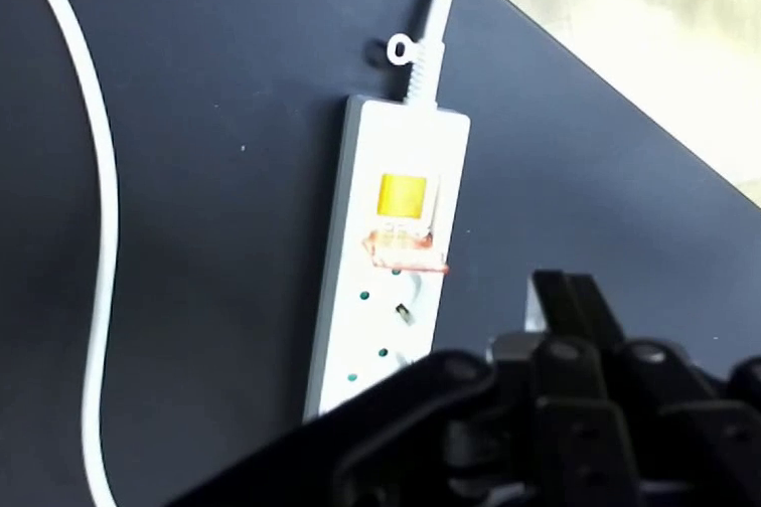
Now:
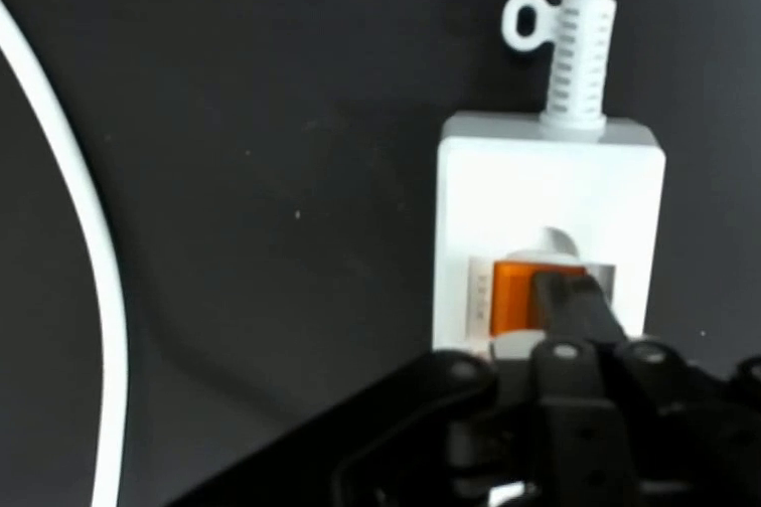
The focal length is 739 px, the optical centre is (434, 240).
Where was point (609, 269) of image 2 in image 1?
[438, 179]
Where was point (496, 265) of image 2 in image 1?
[383, 175]
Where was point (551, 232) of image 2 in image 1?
[410, 156]
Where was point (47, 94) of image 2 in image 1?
[87, 54]
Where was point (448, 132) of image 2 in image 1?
[359, 100]
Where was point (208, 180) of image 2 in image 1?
[188, 122]
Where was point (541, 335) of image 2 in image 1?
on the gripper
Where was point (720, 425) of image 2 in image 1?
on the gripper
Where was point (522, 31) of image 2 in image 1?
[397, 54]
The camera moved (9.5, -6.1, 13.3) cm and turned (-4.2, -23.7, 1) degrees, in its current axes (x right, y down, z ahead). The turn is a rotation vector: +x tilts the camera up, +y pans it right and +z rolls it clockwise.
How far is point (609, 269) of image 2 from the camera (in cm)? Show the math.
In image 1: (438, 179)
Lens distortion: small
With the camera's turn undone = (438, 179) rotated by (4.2, 23.7, -1) degrees = (763, 112)
Shift in y = 112 - 269 = -157 px
Pixels from centre = 112 - 240 = -128 px
Depth = (focal length * move down - pixels from centre * move ahead) / shift = (739 * (-6.1) - (-128) * 13.3) / (-157) = (-4507.9 - (-1702.4)) / (-157) = -2805.5 / (-157) = 17.9 cm
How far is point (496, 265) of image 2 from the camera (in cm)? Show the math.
In image 1: (383, 175)
Lens distortion: small
With the camera's turn undone = (383, 175) rotated by (4.2, 23.7, -1) degrees = (699, 112)
Shift in x = 699 - 496 = 203 px
Pixels from centre = 699 - 434 = 265 px
Depth = (focal length * move right - pixels from centre * move ahead) / shift = (739 * 9.5 - 265 * 13.3) / 203 = (7020.5 - 3524.5) / 203 = 3496 / 203 = 17.2 cm
